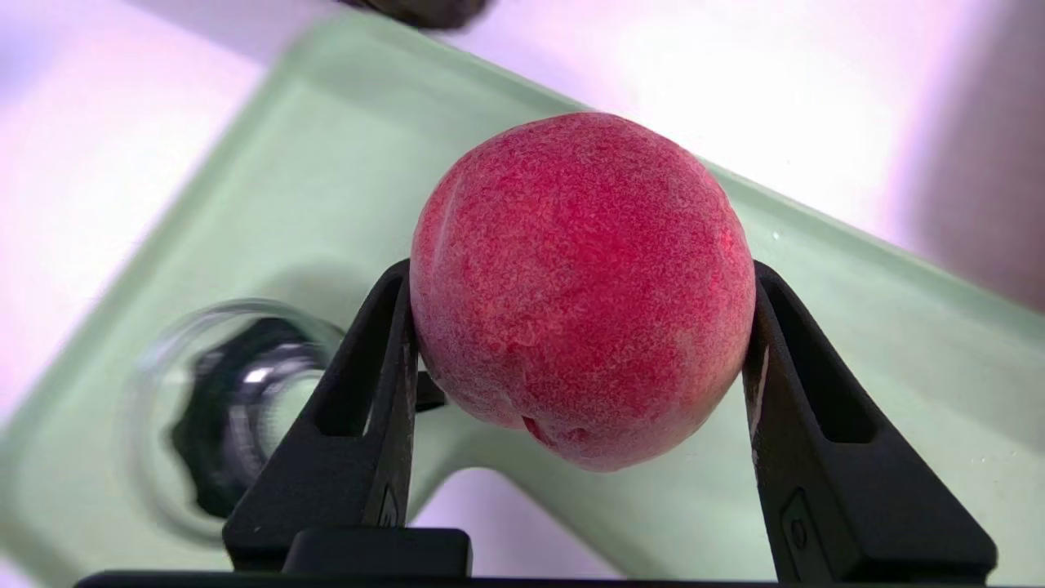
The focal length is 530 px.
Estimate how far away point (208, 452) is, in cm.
18.2
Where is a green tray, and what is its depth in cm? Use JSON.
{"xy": [284, 229], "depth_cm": 23.6}
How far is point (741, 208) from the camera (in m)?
0.21
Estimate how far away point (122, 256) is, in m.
0.24
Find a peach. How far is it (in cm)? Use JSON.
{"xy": [582, 270], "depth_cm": 8.7}
